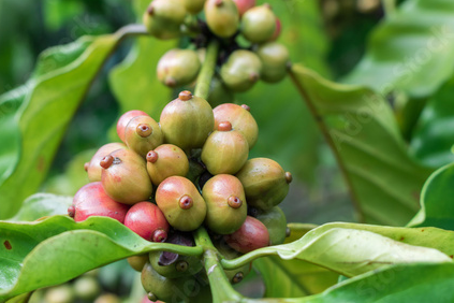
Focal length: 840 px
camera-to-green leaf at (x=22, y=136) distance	0.225 m
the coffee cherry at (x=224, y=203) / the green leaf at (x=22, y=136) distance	0.077 m
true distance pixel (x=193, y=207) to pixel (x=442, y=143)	0.116 m
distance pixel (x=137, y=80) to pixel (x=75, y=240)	0.118 m
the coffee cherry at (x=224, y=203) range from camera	0.170 m
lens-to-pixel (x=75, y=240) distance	0.159 m
